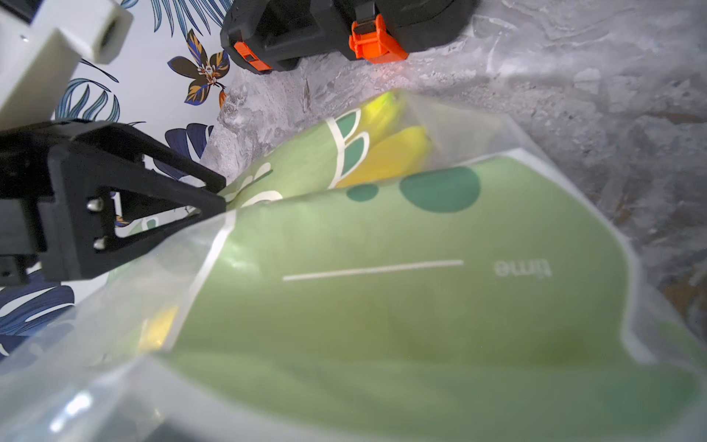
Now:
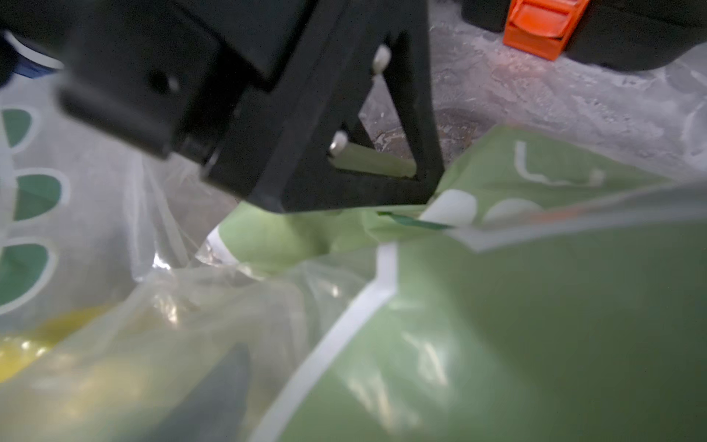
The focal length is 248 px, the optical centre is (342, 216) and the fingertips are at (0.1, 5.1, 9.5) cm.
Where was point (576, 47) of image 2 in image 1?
[408, 47]
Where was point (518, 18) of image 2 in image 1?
[363, 53]
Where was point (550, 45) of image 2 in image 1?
[391, 56]
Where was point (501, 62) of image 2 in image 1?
[378, 75]
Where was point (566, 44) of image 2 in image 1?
[402, 49]
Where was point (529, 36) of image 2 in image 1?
[376, 58]
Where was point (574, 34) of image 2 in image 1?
[399, 44]
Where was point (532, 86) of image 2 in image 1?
[397, 82]
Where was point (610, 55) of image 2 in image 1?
[431, 41]
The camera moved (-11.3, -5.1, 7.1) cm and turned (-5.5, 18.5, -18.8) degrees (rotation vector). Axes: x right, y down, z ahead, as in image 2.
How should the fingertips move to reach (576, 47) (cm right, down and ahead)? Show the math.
Match in image 1: (408, 47)
Lens distortion: small
Without the rotation = (408, 47) rotated by (5.5, -18.5, 18.8) degrees = (384, 41)
Disparity in x = 384 - 576 = -192 px
Pixels from centre = 384 - 342 = 42 px
Depth = (focal length * move right - pixels from centre * move ahead) / disparity = (248 * (-11.3) - 42 * 7.1) / (-192) = (-2802.4 - 298.2) / (-192) = -3100.6 / (-192) = 16.1 cm
Right of the camera ≈ 15.2 cm
Down from the camera ≈ -10.2 cm
From the fingertips = (right, down, depth) - fingertips = (15.2, -10.2, 16.1) - (0.1, 5.1, 9.5) = (15.1, -15.3, 6.6) cm
Between the fingers? no
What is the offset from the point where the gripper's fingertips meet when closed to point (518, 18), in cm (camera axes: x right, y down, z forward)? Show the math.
Match in image 1: (363, 53)
Lens distortion: small
Without the rotation = (363, 53) rotated by (5.5, -18.5, 18.8) degrees = (341, 22)
Disparity in x = 341 - 518 = -177 px
Pixels from centre = 341 - 342 = -1 px
Depth = (focal length * move right - pixels from centre * move ahead) / disparity = (248 * (-11.3) - (-1) * 7.1) / (-177) = (-2802.4 - (-7.1)) / (-177) = -2795.3 / (-177) = 15.8 cm
Right of the camera ≈ 11.3 cm
Down from the camera ≈ -11.8 cm
From the fingertips = (right, down, depth) - fingertips = (11.3, -11.8, 15.8) - (0.1, 5.1, 9.5) = (11.2, -16.9, 6.3) cm
Between the fingers? no
